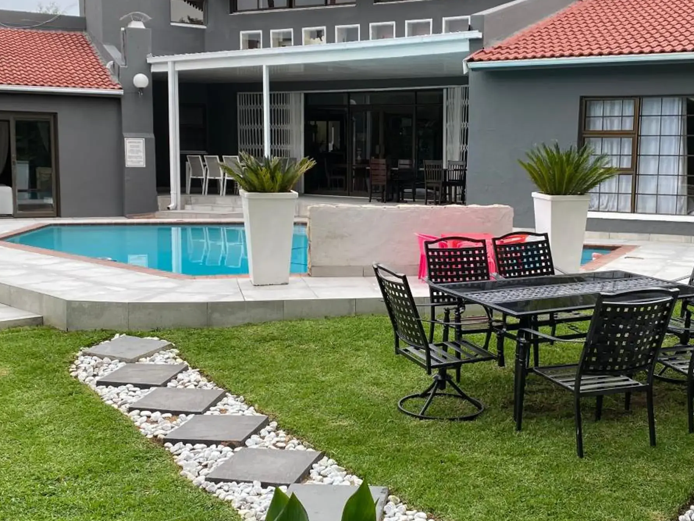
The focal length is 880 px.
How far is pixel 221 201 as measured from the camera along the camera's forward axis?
20.0 metres

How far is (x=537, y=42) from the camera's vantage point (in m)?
14.8

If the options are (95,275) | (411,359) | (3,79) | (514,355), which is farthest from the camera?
(3,79)

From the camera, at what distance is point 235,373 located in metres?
6.63

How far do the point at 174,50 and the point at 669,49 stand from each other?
12.6 meters

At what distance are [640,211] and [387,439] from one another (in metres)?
10.7

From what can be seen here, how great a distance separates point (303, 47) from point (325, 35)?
3.27 meters

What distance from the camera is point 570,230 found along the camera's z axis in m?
9.42

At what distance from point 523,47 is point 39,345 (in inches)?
392

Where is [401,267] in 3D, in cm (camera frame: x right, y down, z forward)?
(63, 8, 997)

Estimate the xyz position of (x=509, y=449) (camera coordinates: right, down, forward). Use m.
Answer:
(0.90, 1.05, 4.83)

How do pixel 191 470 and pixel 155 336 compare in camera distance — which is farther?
pixel 155 336

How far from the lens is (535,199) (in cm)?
939

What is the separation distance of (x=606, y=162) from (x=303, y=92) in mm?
9436

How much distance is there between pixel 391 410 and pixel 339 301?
286 centimetres

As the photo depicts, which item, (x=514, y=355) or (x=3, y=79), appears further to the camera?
(x=3, y=79)

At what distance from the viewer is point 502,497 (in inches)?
164

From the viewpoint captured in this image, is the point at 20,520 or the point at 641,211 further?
the point at 641,211

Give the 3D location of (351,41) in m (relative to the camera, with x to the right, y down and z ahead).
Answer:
(0.12, -4.44, 18.08)

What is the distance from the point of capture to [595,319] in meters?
4.58

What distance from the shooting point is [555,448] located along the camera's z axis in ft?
15.9

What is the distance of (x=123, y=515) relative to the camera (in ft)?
13.3

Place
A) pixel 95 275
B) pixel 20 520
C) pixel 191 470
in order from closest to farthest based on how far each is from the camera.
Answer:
pixel 20 520, pixel 191 470, pixel 95 275
